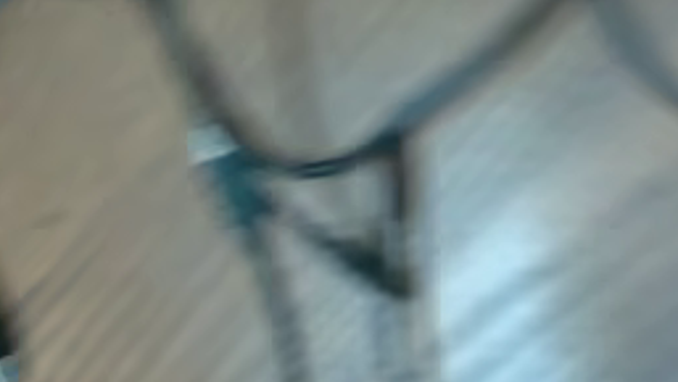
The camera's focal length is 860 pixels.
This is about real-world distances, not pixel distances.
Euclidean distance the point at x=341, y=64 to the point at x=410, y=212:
55 millimeters
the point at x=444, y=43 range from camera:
275 millimeters
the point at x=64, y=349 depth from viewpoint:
332 millimeters
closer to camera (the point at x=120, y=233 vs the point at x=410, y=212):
the point at x=410, y=212
